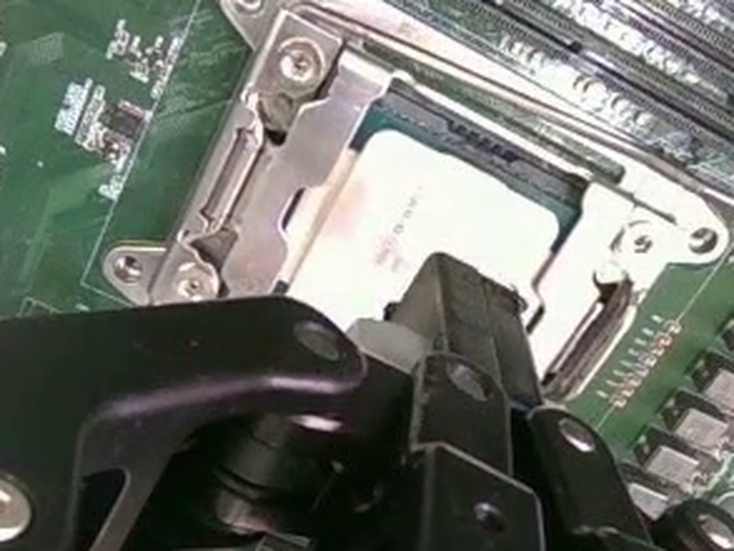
Input: depth of point (x=650, y=504)
(a) 0.146 metres
(b) 0.208 metres
(c) 0.102 metres
Output: b
Input: Straight-line distance, point (x=509, y=196) to point (x=650, y=504)?
(a) 0.036 metres
(b) 0.078 metres
Output: b
Input: How far does point (x=311, y=43) lie from the point of view of this shot?
(a) 0.244 metres
(b) 0.170 metres
(c) 0.500 metres
(d) 0.349 metres
Output: b
Input: distance camera point (x=577, y=489)
(a) 0.244 metres
(b) 0.111 metres
Output: b
Input: point (x=725, y=454) further from lens than point (x=509, y=196)
(a) Yes
(b) No
Output: a
Input: What distance separates point (x=63, y=86) from the camera?
(a) 0.180 metres
(b) 0.270 metres
Output: a
